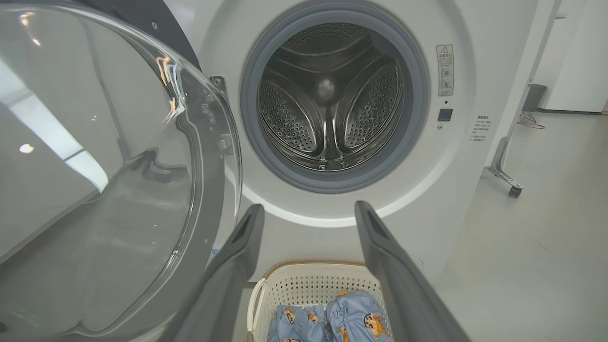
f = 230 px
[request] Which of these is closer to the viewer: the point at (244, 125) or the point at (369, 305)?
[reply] the point at (244, 125)
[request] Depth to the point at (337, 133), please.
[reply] 29.8 inches
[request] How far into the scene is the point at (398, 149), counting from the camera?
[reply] 17.7 inches
